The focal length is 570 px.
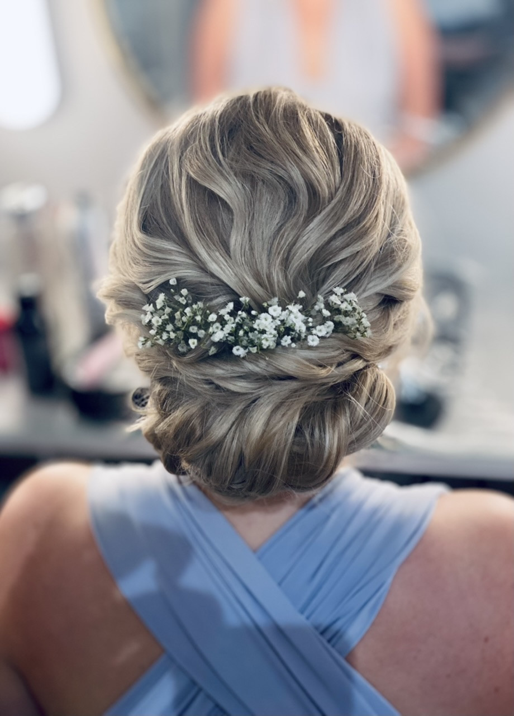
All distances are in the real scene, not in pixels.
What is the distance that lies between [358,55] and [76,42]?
64 cm

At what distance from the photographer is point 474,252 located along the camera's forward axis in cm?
133

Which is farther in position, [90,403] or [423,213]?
[423,213]

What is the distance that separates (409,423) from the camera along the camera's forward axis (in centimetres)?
98

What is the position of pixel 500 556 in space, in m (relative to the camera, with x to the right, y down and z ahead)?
(0.25, 0.21, 0.59)

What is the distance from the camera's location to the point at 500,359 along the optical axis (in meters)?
1.13

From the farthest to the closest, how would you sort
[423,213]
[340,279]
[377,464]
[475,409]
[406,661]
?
[423,213], [475,409], [377,464], [406,661], [340,279]

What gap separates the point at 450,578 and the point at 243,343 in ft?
1.09

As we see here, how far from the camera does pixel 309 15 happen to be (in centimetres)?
117

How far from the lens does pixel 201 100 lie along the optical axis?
1288 millimetres

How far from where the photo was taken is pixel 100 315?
1.17 metres

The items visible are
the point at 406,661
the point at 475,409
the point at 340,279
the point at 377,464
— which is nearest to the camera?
the point at 340,279

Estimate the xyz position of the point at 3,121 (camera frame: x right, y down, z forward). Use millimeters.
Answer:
(-619, -578, 1388)

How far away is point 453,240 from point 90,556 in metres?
1.08

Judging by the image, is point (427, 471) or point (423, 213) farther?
point (423, 213)

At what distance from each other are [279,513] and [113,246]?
0.32 meters

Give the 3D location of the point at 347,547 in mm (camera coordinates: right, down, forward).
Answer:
(94, 196, 588)

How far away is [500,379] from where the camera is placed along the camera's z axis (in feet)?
3.55

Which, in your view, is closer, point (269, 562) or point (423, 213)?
point (269, 562)

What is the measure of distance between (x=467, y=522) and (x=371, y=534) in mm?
106

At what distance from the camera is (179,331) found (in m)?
0.46

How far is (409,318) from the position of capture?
56 centimetres

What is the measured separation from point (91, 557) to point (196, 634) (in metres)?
0.14
